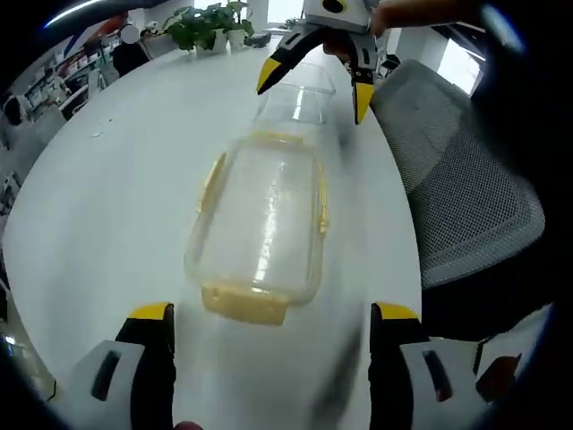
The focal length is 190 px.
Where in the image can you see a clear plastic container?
(260, 224)

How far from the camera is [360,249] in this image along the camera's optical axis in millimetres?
164

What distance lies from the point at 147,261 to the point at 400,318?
19.8cm

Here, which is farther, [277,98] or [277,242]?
[277,98]

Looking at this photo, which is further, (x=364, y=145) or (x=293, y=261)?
(x=364, y=145)

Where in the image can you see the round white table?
(99,206)

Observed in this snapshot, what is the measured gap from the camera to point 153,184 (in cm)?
18.3

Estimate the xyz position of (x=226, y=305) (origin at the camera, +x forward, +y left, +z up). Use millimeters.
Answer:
(125, 41, -64)

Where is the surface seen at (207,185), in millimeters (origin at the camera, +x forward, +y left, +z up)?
(185, 78, 33)

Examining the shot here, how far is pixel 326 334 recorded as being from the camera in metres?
0.125

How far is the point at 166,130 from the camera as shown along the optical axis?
23.7cm

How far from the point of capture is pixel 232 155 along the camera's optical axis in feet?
0.693

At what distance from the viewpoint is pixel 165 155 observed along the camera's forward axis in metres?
0.208

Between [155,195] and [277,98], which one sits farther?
[277,98]

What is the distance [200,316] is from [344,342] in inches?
4.53

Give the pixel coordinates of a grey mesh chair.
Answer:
(466,197)

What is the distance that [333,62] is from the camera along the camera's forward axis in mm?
572

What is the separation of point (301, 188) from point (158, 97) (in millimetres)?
421

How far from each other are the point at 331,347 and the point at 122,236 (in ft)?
0.740

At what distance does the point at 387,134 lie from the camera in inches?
12.76
